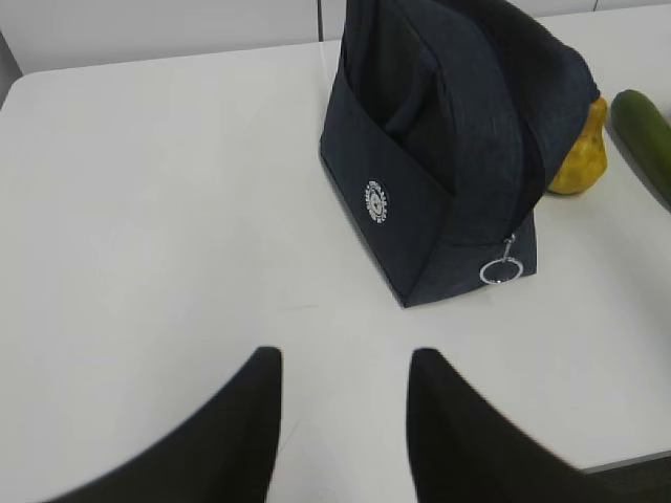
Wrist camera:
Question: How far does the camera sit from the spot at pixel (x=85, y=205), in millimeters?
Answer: 443 mm from the camera.

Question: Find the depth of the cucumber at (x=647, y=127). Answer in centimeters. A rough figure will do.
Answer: It's 46 cm away.

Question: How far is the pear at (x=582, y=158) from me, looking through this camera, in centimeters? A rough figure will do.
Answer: About 40 cm from the camera.

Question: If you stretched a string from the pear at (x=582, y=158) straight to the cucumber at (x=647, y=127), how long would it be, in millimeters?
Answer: I'd say 105 mm.

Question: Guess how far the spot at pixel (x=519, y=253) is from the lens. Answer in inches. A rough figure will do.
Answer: Its depth is about 13 in.

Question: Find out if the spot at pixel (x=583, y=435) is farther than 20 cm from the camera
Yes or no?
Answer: Yes

